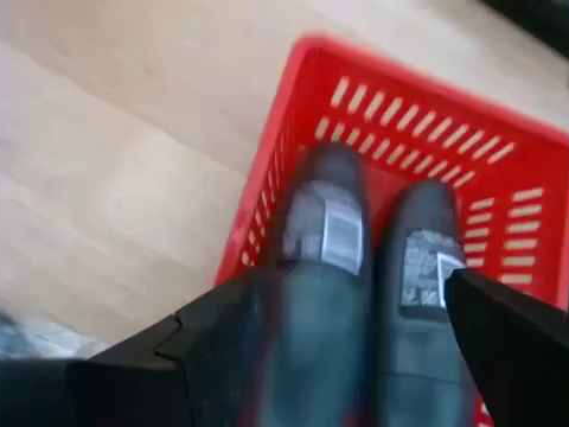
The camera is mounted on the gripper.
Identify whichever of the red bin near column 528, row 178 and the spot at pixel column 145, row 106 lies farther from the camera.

the spot at pixel column 145, row 106

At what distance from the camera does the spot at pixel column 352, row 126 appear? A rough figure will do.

6 inches

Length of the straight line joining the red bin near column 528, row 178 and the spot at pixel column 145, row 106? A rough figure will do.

6 inches

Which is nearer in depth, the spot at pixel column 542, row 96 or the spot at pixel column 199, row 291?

the spot at pixel column 199, row 291

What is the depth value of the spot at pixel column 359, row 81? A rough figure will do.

5 inches

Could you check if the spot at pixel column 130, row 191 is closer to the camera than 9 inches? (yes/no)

yes

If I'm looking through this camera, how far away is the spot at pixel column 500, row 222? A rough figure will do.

6 inches

